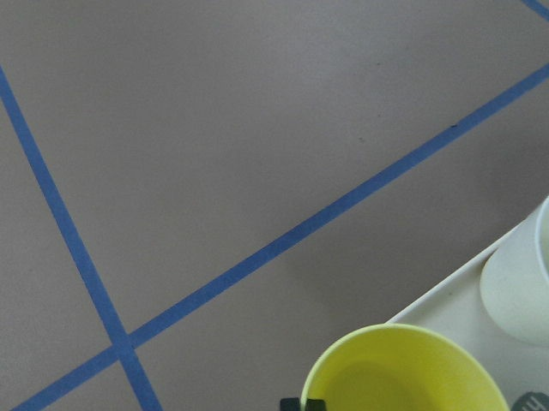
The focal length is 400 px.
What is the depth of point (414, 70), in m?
0.305
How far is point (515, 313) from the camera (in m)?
0.199
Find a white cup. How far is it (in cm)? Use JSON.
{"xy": [515, 276], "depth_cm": 18.4}
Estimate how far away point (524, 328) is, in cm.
20.2
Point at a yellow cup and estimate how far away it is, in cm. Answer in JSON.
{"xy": [401, 367], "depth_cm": 20.4}
